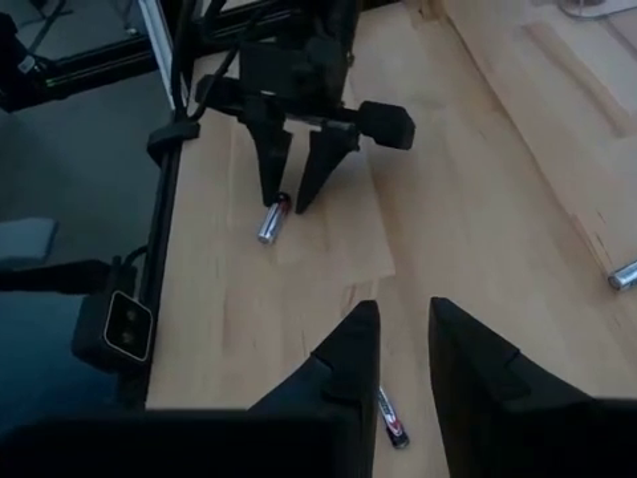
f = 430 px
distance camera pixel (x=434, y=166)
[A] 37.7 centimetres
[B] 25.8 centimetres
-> A
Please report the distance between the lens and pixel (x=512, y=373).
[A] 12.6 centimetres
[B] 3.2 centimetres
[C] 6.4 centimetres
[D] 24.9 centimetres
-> C
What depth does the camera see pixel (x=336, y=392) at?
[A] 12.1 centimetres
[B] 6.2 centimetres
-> B
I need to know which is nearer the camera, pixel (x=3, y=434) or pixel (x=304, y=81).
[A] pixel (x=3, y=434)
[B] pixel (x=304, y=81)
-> B
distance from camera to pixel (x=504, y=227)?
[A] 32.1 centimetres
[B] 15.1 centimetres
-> A
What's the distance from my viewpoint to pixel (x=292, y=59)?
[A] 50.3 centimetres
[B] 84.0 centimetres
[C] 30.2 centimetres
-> C
